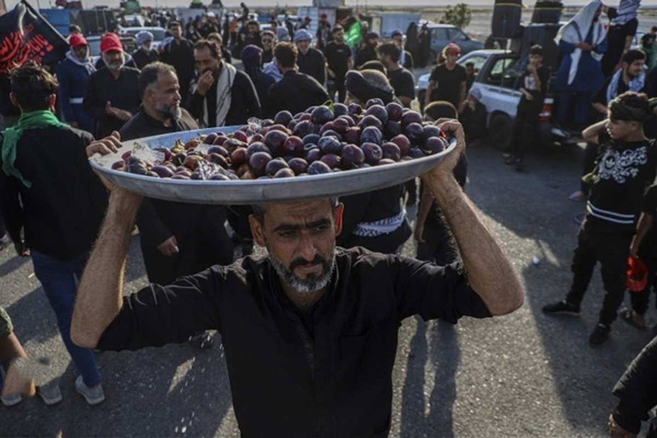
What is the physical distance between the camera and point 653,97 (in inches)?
281

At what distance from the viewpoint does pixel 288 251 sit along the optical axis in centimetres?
175

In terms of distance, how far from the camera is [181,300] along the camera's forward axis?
5.98ft

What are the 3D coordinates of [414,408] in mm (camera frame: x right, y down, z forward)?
(597, 1310, 3580)

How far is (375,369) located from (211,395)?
7.31ft

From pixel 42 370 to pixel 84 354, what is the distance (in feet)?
2.47

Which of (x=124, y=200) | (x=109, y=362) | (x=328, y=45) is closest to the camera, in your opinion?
(x=124, y=200)

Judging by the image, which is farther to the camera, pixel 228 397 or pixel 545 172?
pixel 545 172

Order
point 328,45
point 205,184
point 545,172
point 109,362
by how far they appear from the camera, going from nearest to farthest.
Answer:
point 205,184 → point 109,362 → point 545,172 → point 328,45

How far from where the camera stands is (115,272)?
5.47 ft

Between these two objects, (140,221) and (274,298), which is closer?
(274,298)

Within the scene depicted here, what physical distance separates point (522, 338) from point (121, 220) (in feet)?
11.9

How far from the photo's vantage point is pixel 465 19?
30.9 metres

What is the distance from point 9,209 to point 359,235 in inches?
89.7

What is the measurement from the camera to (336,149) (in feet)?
4.74

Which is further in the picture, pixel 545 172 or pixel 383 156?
pixel 545 172

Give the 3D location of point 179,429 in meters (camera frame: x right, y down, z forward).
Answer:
(-0.98, 1.39, 3.41)

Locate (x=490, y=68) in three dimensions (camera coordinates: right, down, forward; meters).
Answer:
(3.04, -2.82, 9.68)

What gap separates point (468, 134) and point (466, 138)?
0.12m

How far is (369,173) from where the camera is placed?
129 cm

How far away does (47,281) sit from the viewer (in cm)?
343

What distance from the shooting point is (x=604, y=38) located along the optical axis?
8.96 meters

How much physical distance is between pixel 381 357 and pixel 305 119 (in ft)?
2.89
